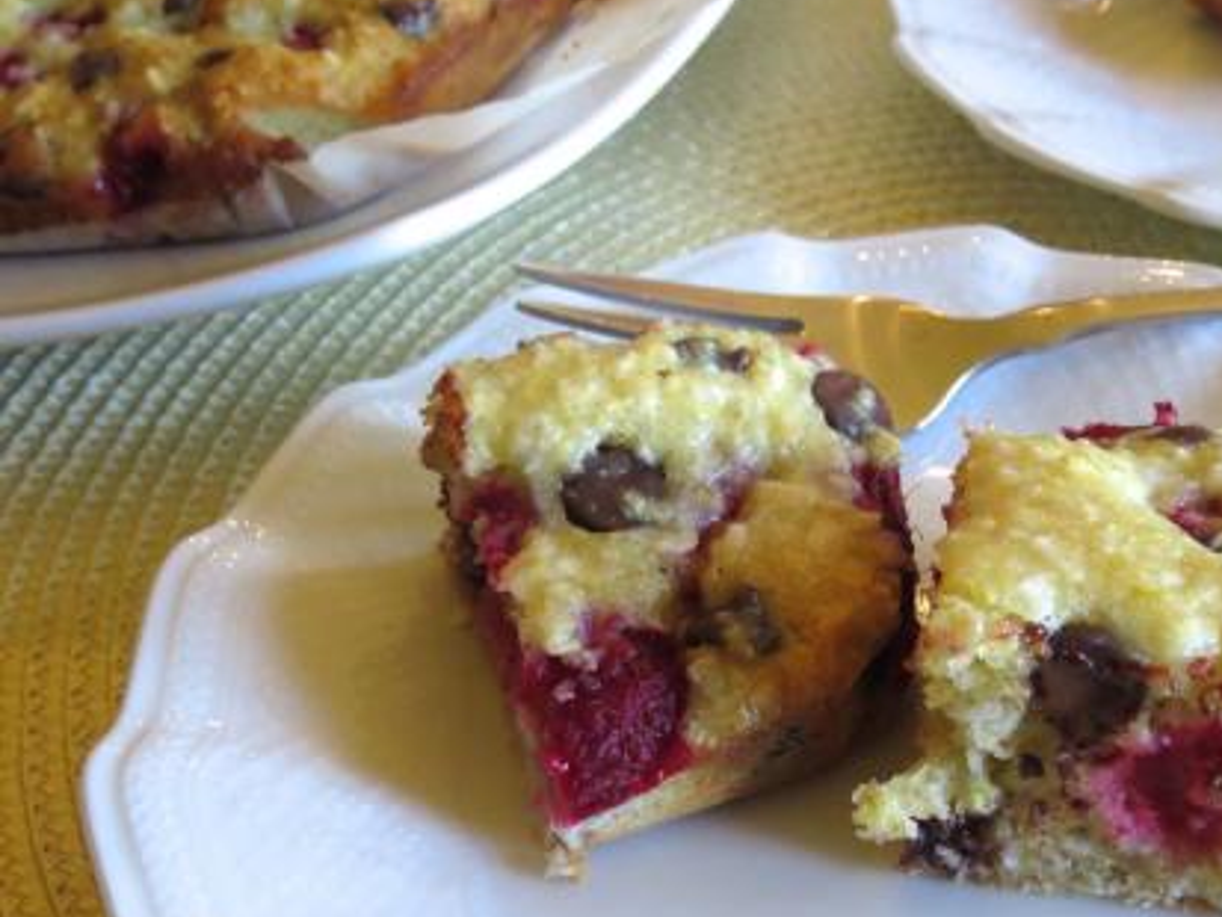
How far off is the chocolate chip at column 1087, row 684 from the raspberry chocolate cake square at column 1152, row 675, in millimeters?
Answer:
Estimated: 8mm.
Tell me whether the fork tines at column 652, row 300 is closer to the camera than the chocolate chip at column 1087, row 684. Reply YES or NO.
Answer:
NO
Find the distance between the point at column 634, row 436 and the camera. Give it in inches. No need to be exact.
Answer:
That's 13in.
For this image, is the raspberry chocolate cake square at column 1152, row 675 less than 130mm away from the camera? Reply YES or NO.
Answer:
NO
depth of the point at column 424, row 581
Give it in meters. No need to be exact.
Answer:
That's 0.35m.
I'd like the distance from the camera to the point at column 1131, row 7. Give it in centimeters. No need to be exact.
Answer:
I'd say 47cm.
